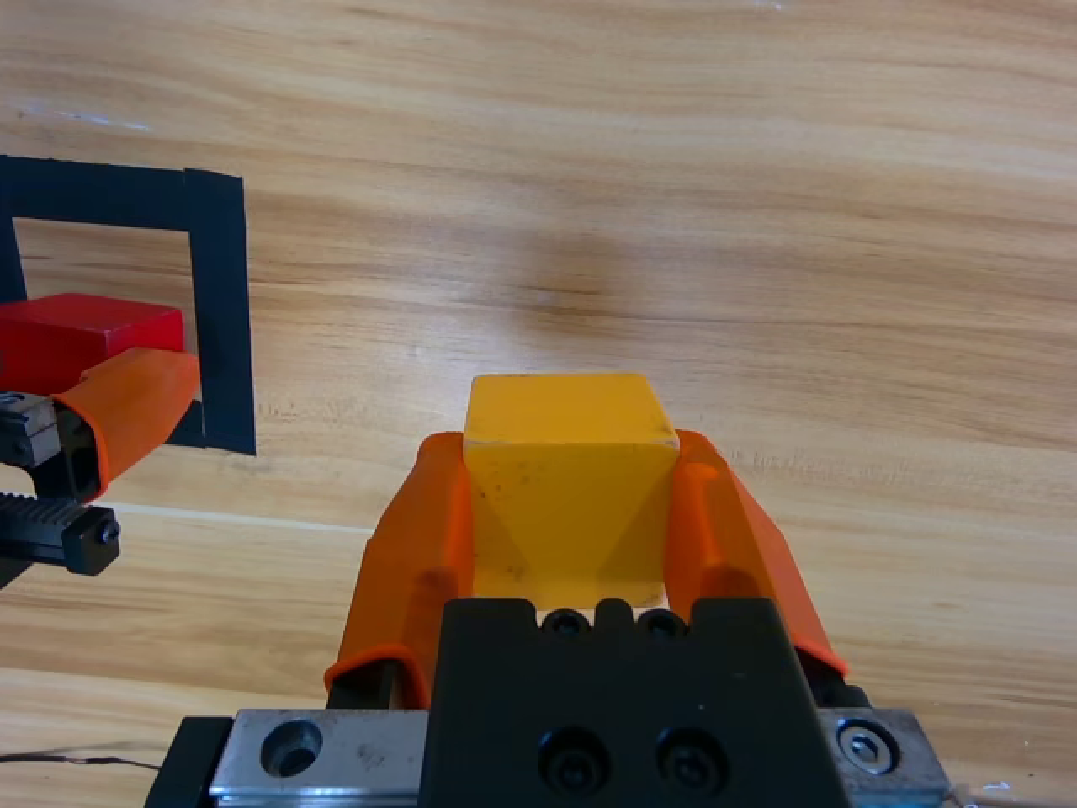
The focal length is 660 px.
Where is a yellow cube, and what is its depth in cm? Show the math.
Location: (569, 455)
Edge pixels: (474, 492), (669, 490)
Size in the image = √((669 − 474)² + (492 − 490)²) = 195 px
Real size ≈ 3.9 cm
Depth = focal length × real size ÷ size in the image = 660 × 3.9 ÷ 195 = 13.2 cm
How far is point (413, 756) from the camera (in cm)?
7.4
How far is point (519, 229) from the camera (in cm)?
22.3
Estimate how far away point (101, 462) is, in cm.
17.0
